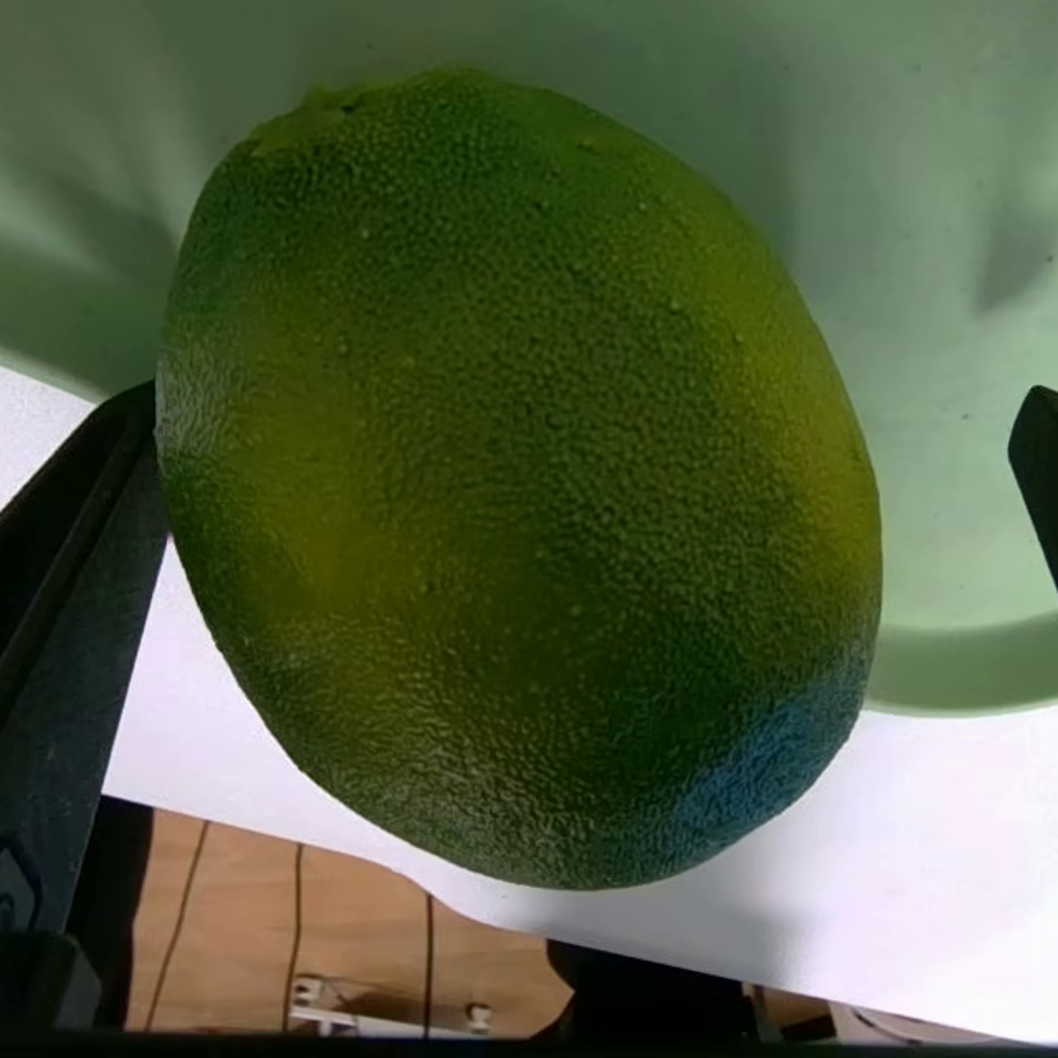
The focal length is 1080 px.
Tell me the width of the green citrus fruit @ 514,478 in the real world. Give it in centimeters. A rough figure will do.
5 centimeters.
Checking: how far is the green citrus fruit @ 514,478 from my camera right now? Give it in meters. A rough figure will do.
0.08 meters.
